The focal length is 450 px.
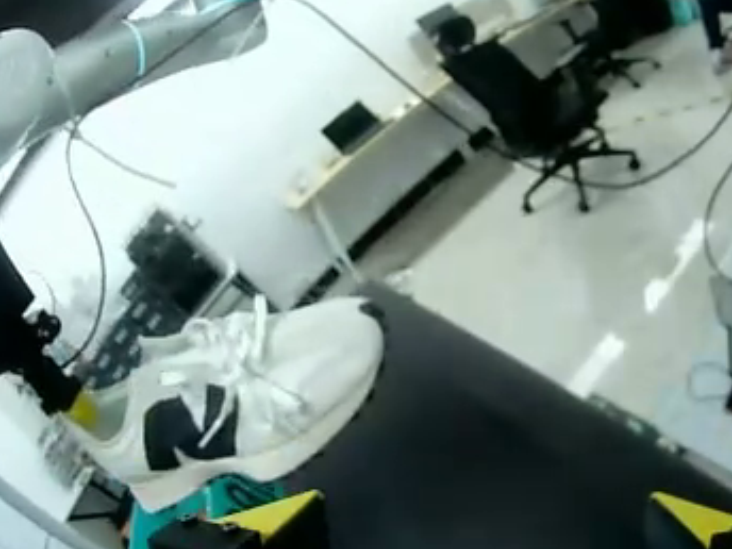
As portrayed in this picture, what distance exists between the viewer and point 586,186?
212.3 cm

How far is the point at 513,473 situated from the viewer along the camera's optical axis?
1.349 feet

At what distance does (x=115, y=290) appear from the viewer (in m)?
2.819

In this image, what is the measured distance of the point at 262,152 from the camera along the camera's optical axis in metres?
3.048

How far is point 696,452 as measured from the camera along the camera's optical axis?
30.70 inches

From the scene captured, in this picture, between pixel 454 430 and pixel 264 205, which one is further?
pixel 264 205

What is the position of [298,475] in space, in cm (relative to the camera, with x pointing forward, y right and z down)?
(68.2, -12.4, 31.9)

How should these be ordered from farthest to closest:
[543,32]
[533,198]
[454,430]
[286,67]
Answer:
[543,32] > [286,67] > [533,198] > [454,430]

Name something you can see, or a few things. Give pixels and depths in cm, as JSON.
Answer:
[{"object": "hanging sneaker", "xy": [235, 405], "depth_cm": 30.4}]

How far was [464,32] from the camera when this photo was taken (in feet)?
5.579

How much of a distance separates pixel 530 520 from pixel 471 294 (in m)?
1.809

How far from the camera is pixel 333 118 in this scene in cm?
312.8

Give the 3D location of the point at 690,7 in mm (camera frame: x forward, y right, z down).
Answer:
(2973, 2851, -2797)

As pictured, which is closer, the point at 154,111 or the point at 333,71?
the point at 154,111

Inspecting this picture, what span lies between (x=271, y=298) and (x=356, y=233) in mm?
818

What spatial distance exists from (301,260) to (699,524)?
10.798 feet

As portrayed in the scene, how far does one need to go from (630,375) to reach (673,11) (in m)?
4.148

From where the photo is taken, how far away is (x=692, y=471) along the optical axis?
275 mm
